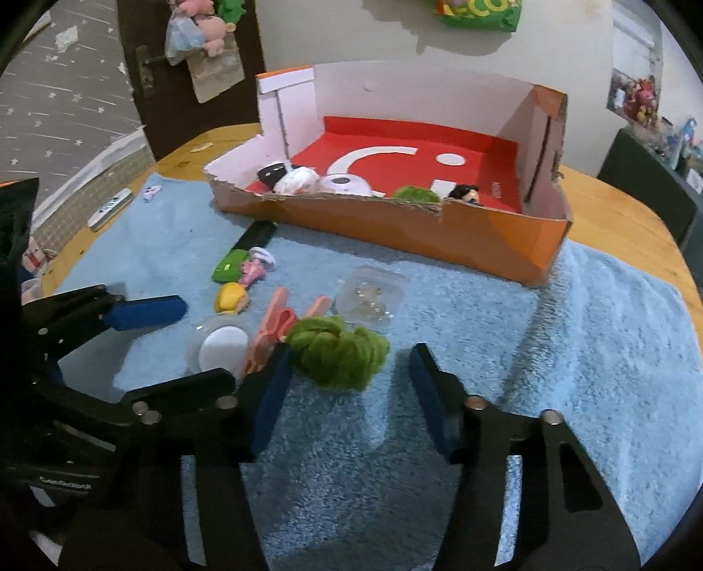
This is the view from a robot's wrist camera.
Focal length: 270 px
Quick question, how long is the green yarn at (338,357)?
4 centimetres

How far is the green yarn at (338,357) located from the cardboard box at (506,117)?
30 centimetres

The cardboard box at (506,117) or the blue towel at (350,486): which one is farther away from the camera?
the cardboard box

